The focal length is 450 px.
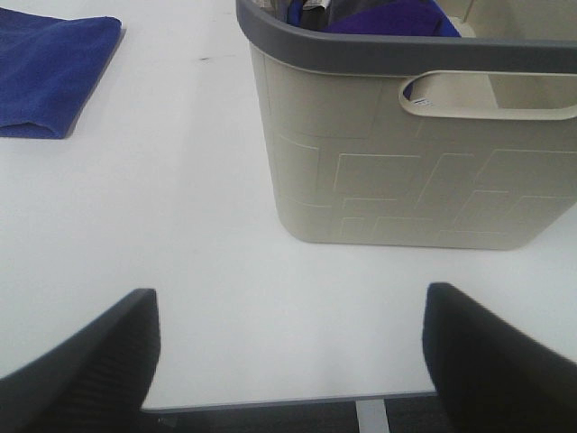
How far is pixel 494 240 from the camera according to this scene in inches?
13.57

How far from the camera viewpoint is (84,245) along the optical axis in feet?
1.183

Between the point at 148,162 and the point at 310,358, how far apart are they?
226 mm

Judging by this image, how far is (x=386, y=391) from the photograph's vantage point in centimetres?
30.5

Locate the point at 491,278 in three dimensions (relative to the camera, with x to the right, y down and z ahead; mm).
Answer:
(160, 61, 359)

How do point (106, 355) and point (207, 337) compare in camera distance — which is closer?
point (106, 355)

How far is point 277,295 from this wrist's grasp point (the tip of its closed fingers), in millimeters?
226

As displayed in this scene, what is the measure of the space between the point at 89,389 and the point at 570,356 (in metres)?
0.348

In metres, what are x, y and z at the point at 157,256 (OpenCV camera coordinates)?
(-0.104, 0.044, 0.358)

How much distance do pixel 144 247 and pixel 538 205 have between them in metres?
0.287

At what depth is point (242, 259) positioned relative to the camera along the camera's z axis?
359 mm

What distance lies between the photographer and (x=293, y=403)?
0.300 meters

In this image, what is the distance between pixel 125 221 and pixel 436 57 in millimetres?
281

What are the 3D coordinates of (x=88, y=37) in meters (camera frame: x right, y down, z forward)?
(-0.217, -0.177, 0.494)

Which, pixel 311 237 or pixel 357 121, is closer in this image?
pixel 357 121

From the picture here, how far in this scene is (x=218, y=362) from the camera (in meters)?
0.312

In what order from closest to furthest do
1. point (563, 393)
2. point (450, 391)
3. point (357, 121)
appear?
1. point (563, 393)
2. point (450, 391)
3. point (357, 121)

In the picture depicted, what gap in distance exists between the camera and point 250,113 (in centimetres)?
45.6

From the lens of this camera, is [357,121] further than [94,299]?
No

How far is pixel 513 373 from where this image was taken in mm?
79

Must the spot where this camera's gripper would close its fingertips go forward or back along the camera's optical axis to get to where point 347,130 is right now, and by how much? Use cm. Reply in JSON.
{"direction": "forward", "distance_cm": 11.5}

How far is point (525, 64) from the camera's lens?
19.3 cm

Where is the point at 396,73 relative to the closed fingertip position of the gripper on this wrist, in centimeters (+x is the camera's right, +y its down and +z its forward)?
(4.7, -8.7, 7.7)

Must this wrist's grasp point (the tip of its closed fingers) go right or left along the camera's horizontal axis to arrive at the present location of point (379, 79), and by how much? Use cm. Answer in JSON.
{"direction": "right", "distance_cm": 4.1}

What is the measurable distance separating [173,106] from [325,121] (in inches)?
10.61

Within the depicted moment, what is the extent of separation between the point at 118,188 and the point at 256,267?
14.4 cm

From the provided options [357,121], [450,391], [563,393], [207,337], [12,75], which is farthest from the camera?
[12,75]
